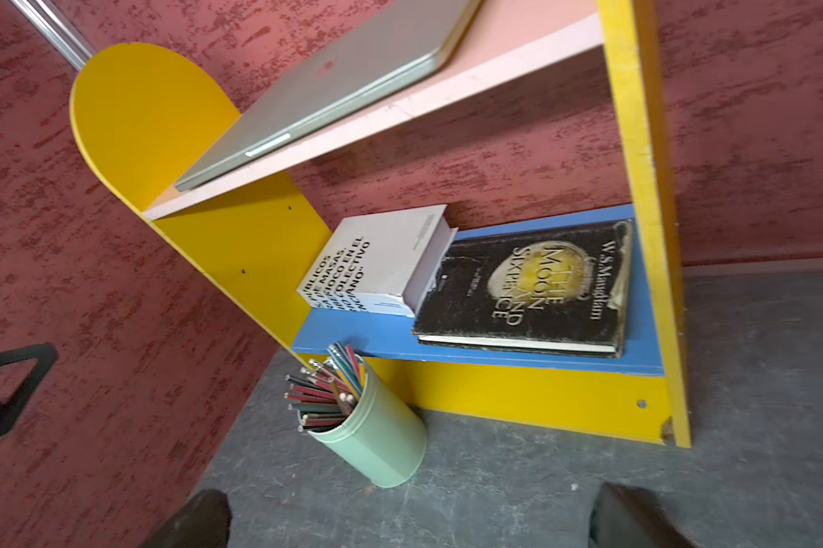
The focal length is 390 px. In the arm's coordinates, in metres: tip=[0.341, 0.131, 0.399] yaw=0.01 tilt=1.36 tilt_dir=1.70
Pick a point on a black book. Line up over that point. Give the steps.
Black book: at (531, 290)
Where the gripper would land: below the image
Error right in the image ~ 0.031 m
Error up in the image ~ 0.278 m
Image right, in the arm's axes = (cos(yaw), sin(yaw)) = (cos(0.01), sin(0.01)) = (1.000, 0.010)
Image up, in the arm's axes = (-sin(yaw), cos(yaw)) = (-0.010, 1.000)
Move = error right * image right + error up * image up = 0.031 * (1.000, 0.010) + 0.278 * (-0.010, 1.000) = (0.028, 0.278) m
New position = tip + move = (0.341, 0.131) + (0.028, 0.278) = (0.369, 0.409) m
Length of the move = sqrt(0.028**2 + 0.278**2) = 0.279 m
Lined up to begin with (within 0.02 m)? 0.279 >= 0.02, so no
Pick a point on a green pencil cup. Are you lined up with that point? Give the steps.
Green pencil cup: at (379, 438)
Where the gripper would land: below the image
Error right in the image ~ -0.196 m
Error up in the image ~ 0.214 m
Image right, in the arm's axes = (cos(yaw), sin(yaw)) = (cos(0.01), sin(0.01)) = (1.000, 0.010)
Image up, in the arm's axes = (-sin(yaw), cos(yaw)) = (-0.010, 1.000)
Move = error right * image right + error up * image up = -0.196 * (1.000, 0.010) + 0.214 * (-0.010, 1.000) = (-0.198, 0.212) m
New position = tip + move = (0.341, 0.131) + (-0.198, 0.212) = (0.143, 0.343) m
Length of the move = sqrt((-0.198)**2 + 0.212**2) = 0.290 m
Lined up (within 0.02 m)? 0.290 >= 0.02, so no
